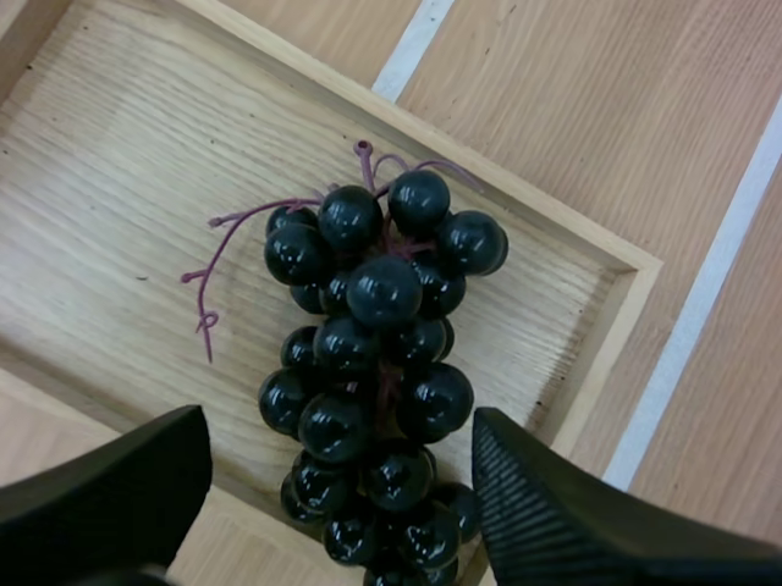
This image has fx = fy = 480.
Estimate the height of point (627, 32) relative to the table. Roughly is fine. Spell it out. zero centimetres
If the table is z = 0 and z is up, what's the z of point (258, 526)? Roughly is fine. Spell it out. two centimetres
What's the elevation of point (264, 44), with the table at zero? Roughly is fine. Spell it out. two centimetres
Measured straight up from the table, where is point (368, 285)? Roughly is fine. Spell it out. six centimetres
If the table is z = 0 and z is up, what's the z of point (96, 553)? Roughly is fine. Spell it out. twelve centimetres
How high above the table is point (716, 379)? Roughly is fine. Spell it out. zero centimetres
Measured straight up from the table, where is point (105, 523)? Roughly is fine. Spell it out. eleven centimetres
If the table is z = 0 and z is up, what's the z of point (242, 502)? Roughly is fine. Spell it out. two centimetres
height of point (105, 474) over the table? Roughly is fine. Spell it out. eleven centimetres
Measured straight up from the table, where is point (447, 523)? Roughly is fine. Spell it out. four centimetres
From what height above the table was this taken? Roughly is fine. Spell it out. twenty centimetres
